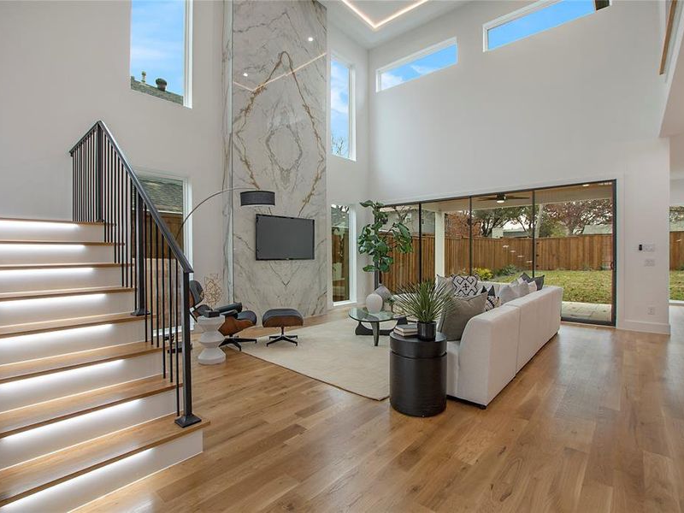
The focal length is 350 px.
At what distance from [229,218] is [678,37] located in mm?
5727

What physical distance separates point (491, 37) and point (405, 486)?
815 centimetres

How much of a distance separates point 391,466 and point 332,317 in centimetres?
479

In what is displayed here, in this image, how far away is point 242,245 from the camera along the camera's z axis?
592cm

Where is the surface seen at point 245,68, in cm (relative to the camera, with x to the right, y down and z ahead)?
(-163, -317, 590)

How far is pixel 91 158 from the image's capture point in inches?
155

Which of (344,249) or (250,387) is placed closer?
(250,387)

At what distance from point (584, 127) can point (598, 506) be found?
6166 millimetres

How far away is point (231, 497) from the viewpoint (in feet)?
6.02

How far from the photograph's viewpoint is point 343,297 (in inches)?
327

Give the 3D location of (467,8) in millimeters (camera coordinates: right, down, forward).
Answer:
(2599, -5145, 7295)

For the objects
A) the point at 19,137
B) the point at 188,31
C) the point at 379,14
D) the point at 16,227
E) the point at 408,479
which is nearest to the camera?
the point at 408,479

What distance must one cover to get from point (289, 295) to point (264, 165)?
2437 millimetres

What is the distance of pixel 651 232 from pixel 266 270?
6.25 metres

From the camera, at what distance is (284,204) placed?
661 centimetres

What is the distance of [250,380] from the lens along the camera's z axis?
349cm

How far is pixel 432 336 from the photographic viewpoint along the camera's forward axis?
2735 millimetres

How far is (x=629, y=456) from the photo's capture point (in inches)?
86.2

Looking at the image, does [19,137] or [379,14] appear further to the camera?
[379,14]

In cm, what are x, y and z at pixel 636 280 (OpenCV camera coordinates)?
(467, 37, 559)

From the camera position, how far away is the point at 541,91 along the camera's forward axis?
6431 mm

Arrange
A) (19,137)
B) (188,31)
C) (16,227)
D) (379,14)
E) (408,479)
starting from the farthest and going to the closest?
1. (379,14)
2. (188,31)
3. (19,137)
4. (16,227)
5. (408,479)

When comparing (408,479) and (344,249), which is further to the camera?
(344,249)
